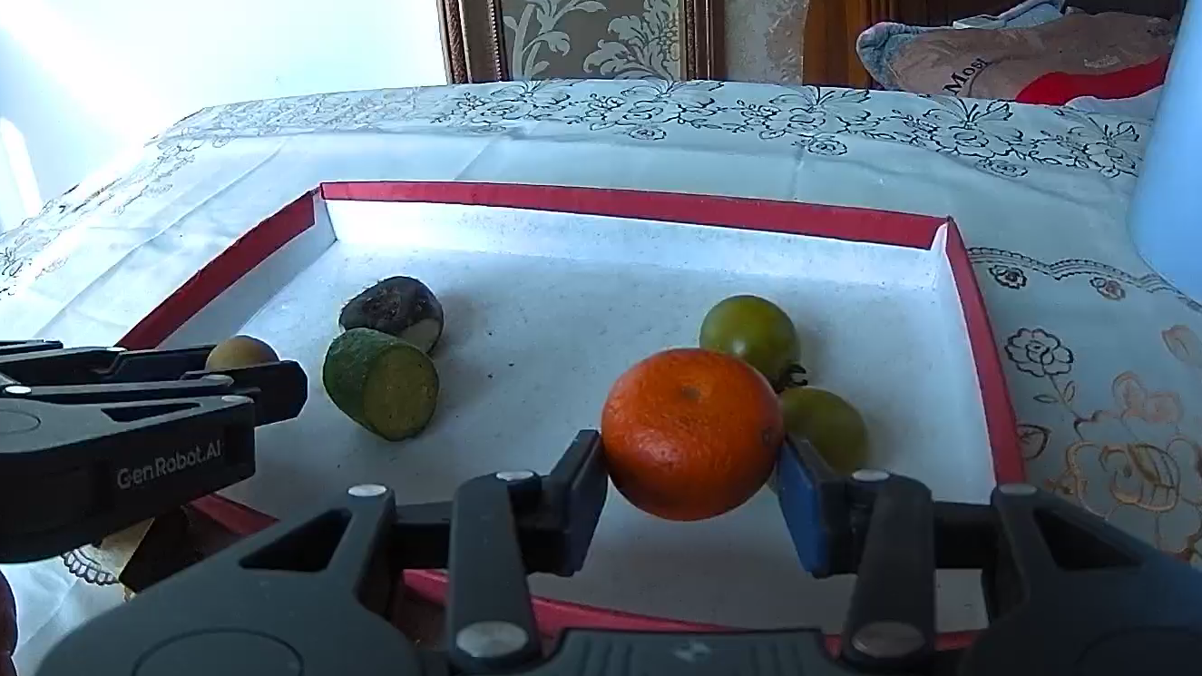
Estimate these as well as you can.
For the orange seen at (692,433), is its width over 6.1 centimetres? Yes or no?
no
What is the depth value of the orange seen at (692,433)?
Looks like 12.8 centimetres.
